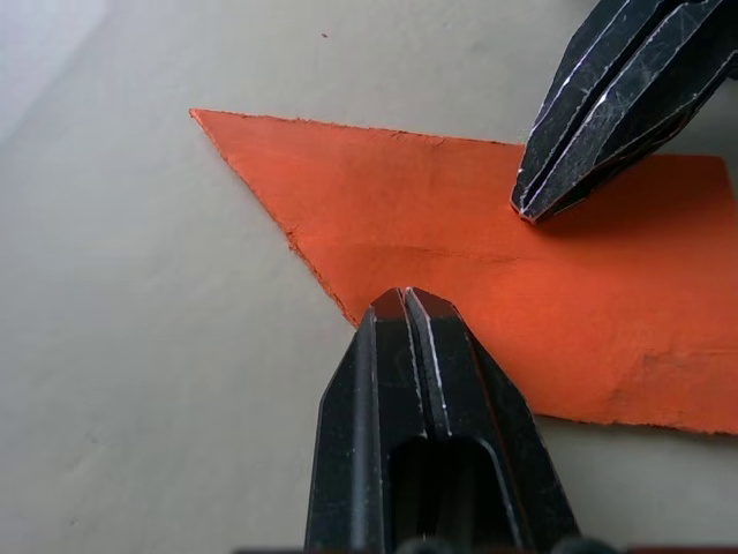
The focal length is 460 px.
**Question:** How big is the depth gap between the surface at (53, 43) and the surface at (437, 140), in centimeters?
**Answer:** roughly 2.1 centimeters

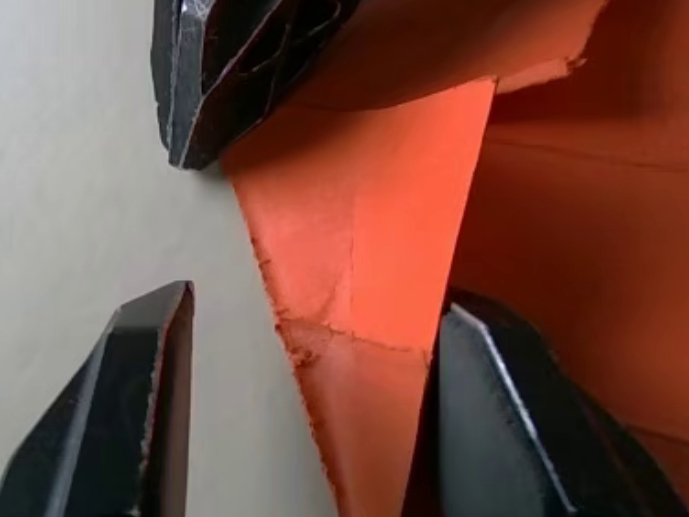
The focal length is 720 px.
**Question:** How big is the depth gap between the surface at (200, 140) and the surface at (671, 288), in centimeters?
**Answer:** roughly 2.2 centimeters

